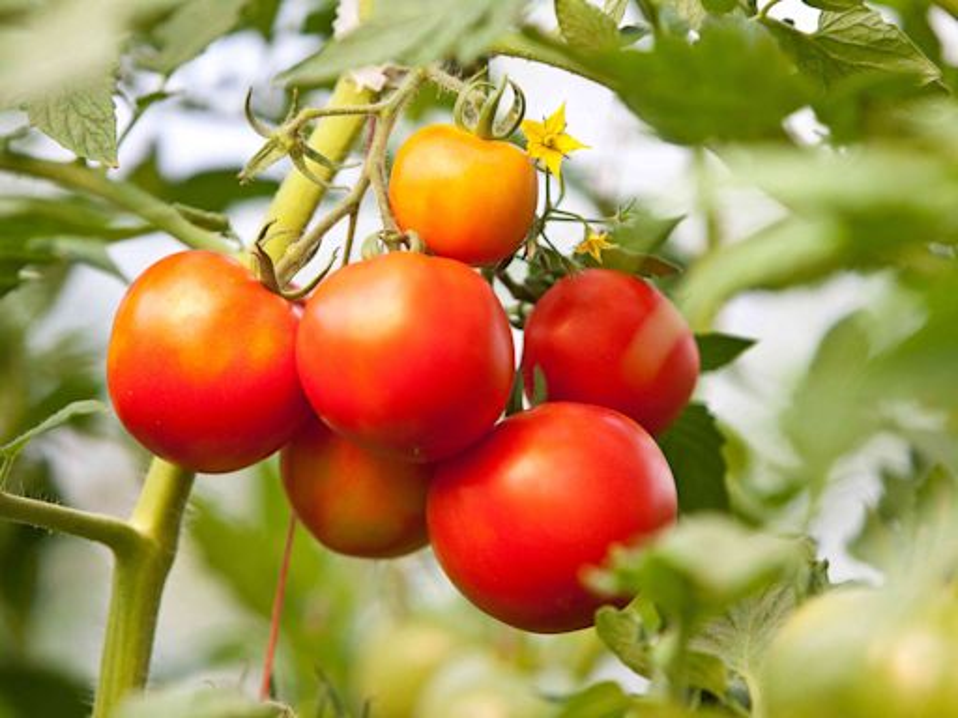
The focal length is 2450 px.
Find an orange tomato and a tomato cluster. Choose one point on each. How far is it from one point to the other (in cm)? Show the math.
Orange tomato: at (464, 193), depth ≈ 69.8 cm
Tomato cluster: at (423, 391), depth ≈ 68.0 cm
Difference across the image ≈ 5.7 cm
Depth difference = 69.8 − 68.0 = 1.8 cm
Total distance = √(difference across the image² + depth difference²) = √(5.7² + 1.8²) = 6.0 cm
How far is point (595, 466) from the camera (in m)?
0.687
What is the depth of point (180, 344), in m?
0.715
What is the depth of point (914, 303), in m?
0.496
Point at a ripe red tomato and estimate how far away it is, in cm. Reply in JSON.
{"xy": [547, 511], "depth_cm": 68.4}
